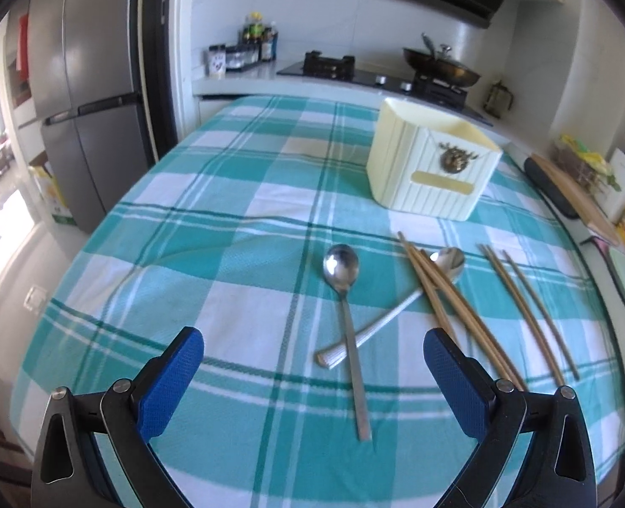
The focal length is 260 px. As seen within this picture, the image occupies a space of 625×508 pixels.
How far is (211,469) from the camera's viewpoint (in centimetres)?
12.7

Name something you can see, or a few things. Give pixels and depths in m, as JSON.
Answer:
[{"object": "crossed spoons", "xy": [344, 296], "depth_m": 0.243}, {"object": "checked tablecloth", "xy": [230, 237], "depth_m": 0.279}]

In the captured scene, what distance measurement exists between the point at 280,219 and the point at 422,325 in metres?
0.196

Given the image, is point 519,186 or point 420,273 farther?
point 519,186

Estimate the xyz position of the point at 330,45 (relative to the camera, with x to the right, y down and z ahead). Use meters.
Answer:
(0.082, -0.978, 0.938)

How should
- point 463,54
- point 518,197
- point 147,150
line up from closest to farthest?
point 518,197, point 147,150, point 463,54

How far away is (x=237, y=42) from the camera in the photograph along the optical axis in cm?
80.0

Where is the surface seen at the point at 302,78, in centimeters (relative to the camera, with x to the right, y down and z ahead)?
(-3.1, -52.7, 66.1)

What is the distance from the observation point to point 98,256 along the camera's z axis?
9.30 inches

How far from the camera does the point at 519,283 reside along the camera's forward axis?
27.9cm

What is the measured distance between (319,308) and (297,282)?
3.5cm

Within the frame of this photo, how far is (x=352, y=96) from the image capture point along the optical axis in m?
0.635

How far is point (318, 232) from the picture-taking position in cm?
29.9

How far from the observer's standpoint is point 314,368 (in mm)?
195

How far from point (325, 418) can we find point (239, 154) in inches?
15.76

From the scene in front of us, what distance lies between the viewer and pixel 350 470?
13.9 cm

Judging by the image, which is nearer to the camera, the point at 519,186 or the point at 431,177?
the point at 431,177

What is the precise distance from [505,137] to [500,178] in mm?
283
